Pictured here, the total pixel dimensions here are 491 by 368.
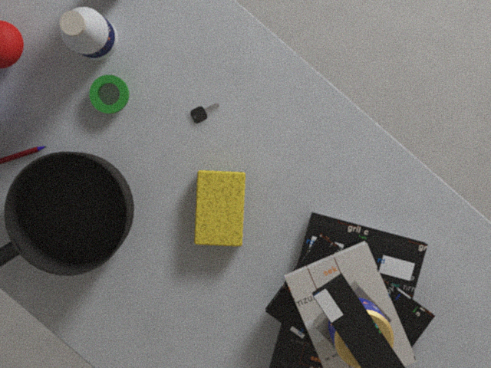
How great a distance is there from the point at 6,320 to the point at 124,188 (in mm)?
1084

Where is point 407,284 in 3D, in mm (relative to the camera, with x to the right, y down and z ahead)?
(232, 144, 1558)

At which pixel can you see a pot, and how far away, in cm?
(67, 213), 157.2 cm

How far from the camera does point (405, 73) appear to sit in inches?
95.96

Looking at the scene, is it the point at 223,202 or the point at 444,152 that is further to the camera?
the point at 444,152

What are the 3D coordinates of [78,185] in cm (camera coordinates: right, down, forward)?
(-24.0, 0.2, 157.0)

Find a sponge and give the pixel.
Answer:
(219,208)

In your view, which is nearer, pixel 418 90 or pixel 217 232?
pixel 217 232

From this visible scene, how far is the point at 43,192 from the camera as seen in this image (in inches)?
61.84

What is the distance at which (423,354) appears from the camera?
1.586 m

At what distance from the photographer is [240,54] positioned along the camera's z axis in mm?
1566

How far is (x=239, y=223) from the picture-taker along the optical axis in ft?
5.072

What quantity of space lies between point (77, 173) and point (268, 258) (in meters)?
0.302

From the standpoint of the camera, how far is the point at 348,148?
5.157 ft

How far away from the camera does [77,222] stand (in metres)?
1.573

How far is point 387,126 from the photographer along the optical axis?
8.015 ft

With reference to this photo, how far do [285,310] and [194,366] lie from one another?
0.539ft

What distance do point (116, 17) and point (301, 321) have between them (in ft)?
1.668
